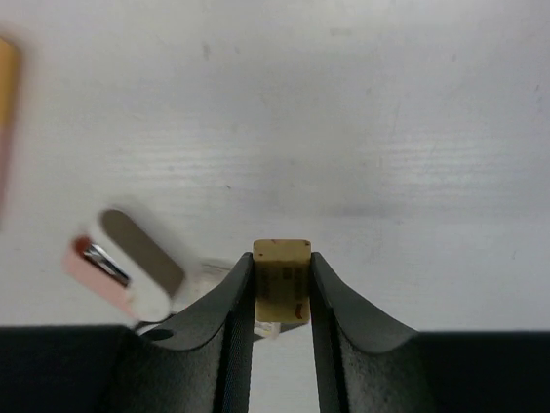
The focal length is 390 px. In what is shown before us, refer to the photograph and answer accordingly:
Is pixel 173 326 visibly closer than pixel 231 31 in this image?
Yes

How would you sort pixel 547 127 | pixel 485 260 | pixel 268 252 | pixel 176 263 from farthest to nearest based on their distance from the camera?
pixel 176 263, pixel 485 260, pixel 547 127, pixel 268 252

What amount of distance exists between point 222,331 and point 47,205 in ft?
0.658

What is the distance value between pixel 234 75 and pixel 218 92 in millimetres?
12

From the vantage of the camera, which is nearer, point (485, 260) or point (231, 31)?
point (231, 31)

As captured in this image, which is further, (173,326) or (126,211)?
(126,211)

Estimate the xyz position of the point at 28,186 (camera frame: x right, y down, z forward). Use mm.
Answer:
(-146, -12, 229)

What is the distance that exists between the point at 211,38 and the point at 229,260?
0.120 m

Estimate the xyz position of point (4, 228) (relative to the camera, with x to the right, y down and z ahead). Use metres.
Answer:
(-0.169, 0.014, 0.242)

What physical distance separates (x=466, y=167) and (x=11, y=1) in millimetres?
242

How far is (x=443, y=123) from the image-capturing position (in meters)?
0.184

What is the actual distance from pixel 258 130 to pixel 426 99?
8.4cm

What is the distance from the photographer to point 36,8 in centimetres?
19.2

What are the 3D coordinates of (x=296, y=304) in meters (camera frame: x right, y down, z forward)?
(0.008, 0.037, 0.144)

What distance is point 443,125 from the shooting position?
18.4cm

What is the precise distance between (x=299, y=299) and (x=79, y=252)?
0.140 metres

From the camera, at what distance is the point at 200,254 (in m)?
0.229

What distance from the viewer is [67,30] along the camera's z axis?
19.4 cm

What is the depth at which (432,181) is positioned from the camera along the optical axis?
0.638ft

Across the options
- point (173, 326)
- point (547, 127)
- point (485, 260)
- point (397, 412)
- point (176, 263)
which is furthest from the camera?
point (176, 263)

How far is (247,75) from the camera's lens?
0.189 metres

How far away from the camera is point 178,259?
0.231 meters

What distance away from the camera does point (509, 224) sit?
196 mm
